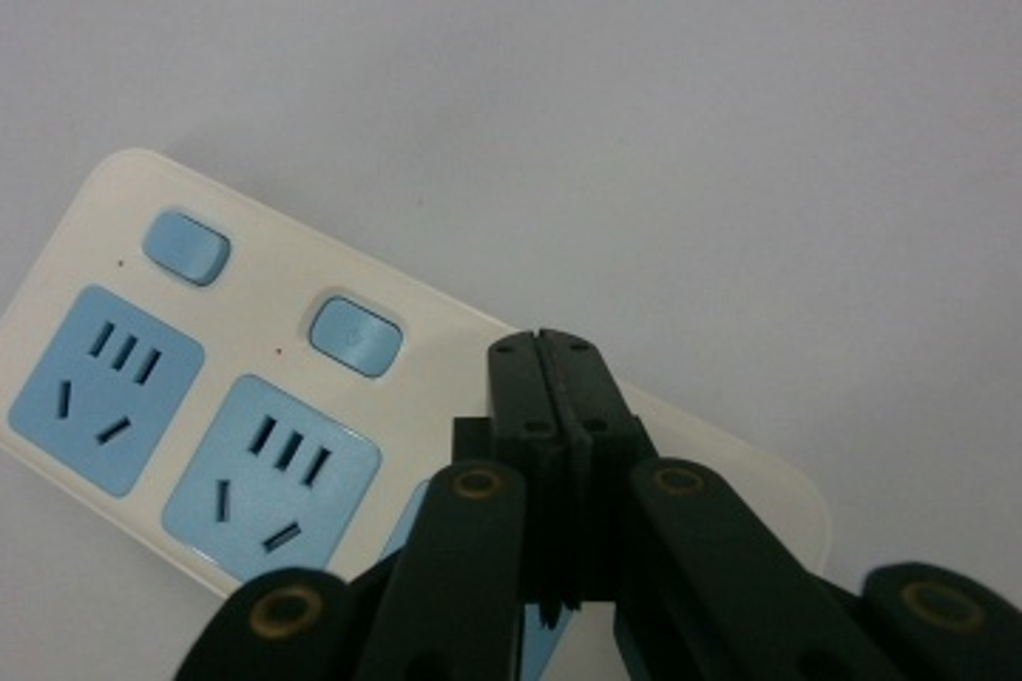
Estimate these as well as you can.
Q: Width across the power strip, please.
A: About 6.9 cm across.
